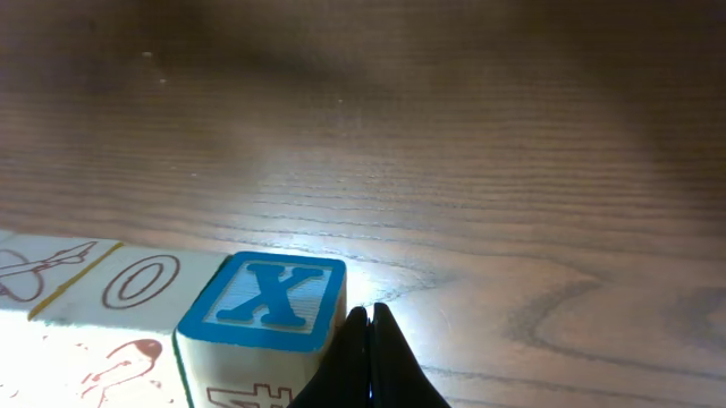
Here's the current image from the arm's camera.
distant one of the surface at (79, 282), the surface at (503, 309):
surface at (503, 309)
the surface at (431, 30) ↔ the surface at (79, 282) distance (centimetres):
20
the surface at (699, 58) depth (from camera) (centimetres):
20
range the surface at (503, 309) to the surface at (554, 180) (centimetres):
8
measured depth of the surface at (554, 180) (centimetres):
21
measured distance the surface at (501, 45) to the surface at (266, 170) (centimetres):
15
the surface at (266, 170) distance from viewpoint (centimetres):
22
